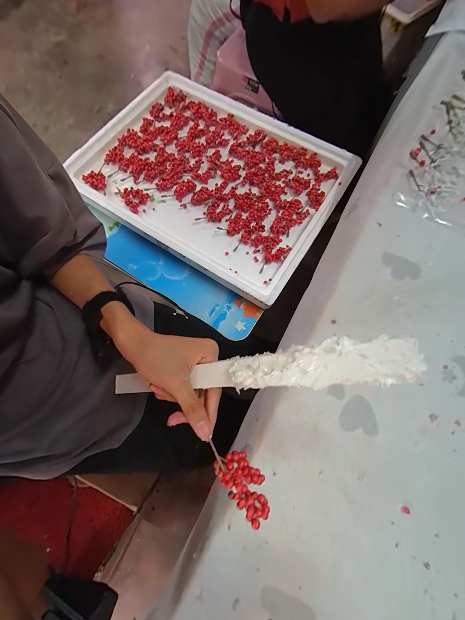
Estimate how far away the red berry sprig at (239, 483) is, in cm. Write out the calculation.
Opposite edges: (210, 440), (269, 515)
Actual span ≈ 8.8 cm
Span in the image = √((269 - 210)² + (515 - 440)²) = 95 px
Focal length ≈ 230 px
Distance = focal length · actual span / span in the image = 230 · 8.8 / 95 = 21.3 cm
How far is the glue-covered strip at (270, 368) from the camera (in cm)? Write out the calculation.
Opposite edges: (116, 380), (423, 356)
Actual span ≈ 29.6 cm
Span in the image = √((423 - 116)² + (380 - 356)²) = 308 px
Distance = focal length · actual span / span in the image = 230 · 29.6 / 308 = 22.1 cm
